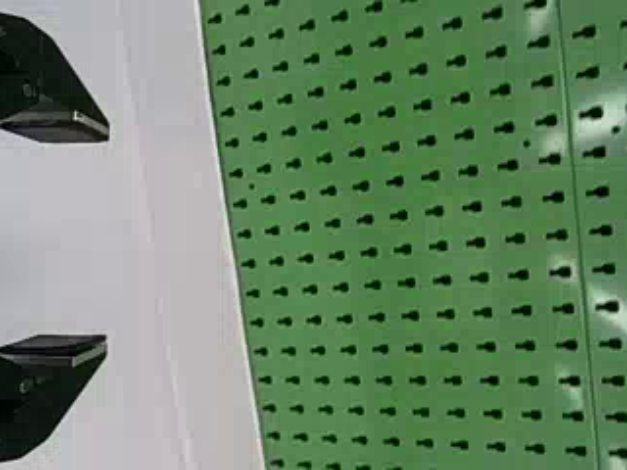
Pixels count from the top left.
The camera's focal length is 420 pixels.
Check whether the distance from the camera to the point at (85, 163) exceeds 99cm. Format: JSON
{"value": false}

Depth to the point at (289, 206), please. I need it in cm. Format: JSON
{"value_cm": 67.8}

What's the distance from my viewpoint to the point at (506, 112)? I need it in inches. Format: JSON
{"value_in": 22.2}

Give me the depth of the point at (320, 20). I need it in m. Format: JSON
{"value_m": 0.628}

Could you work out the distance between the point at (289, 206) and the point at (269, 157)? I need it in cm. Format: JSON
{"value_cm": 8.5}

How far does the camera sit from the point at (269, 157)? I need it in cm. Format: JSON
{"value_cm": 67.9}

